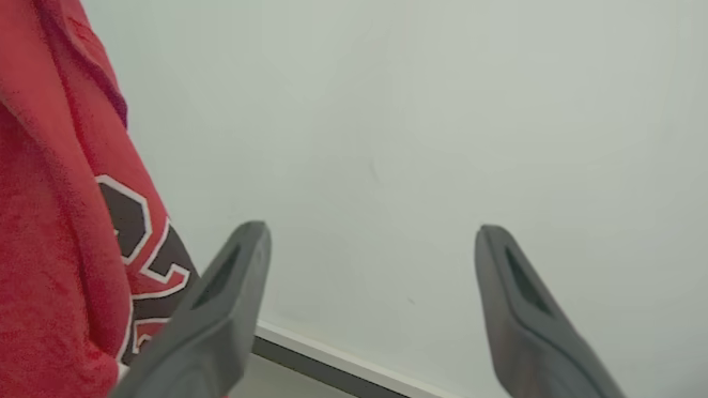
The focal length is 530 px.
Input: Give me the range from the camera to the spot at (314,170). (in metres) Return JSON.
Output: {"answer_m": 0.738}
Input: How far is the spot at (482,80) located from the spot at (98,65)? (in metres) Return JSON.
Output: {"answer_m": 0.473}
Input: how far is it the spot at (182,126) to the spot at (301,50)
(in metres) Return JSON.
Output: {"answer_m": 0.254}
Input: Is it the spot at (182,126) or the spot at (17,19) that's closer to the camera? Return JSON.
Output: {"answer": "spot at (17,19)"}
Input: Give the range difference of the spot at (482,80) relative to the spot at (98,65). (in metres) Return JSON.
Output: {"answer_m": 0.398}
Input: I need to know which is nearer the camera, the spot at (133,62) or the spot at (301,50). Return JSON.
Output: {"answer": "spot at (301,50)"}
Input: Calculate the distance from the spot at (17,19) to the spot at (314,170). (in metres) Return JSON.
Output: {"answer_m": 0.567}
